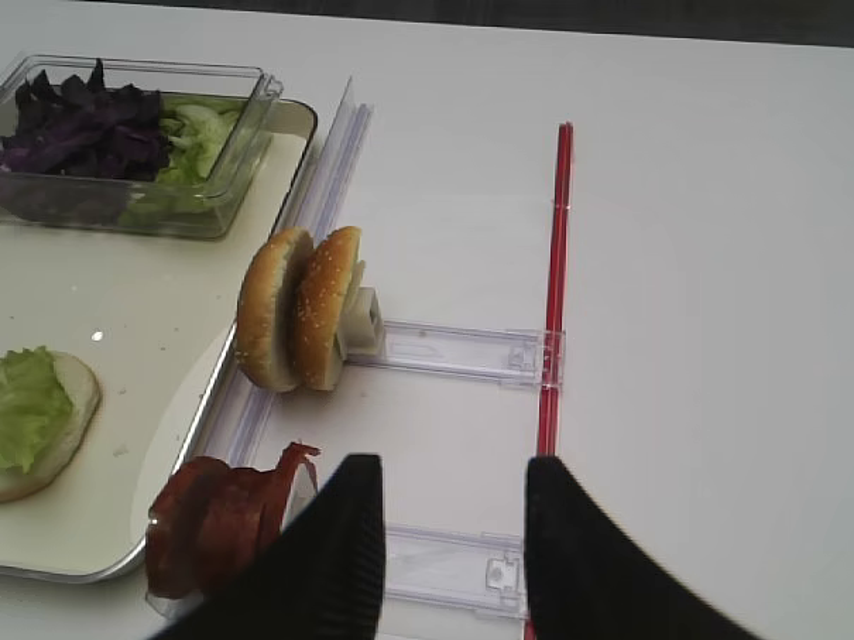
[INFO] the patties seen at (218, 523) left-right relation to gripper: left
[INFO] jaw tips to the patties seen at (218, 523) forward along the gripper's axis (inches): 5.6
